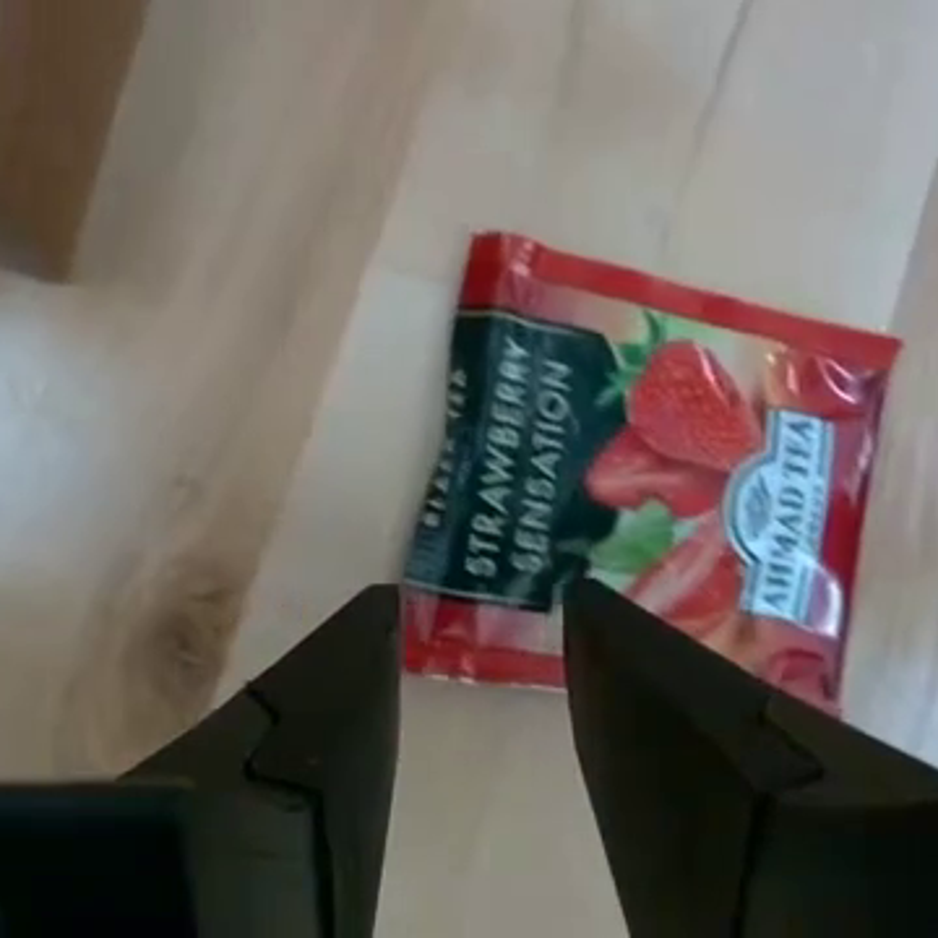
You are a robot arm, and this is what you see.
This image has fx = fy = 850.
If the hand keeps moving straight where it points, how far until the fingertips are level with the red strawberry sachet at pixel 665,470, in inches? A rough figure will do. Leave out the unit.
1
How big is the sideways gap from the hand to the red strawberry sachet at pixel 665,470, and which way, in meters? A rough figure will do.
right by 0.03
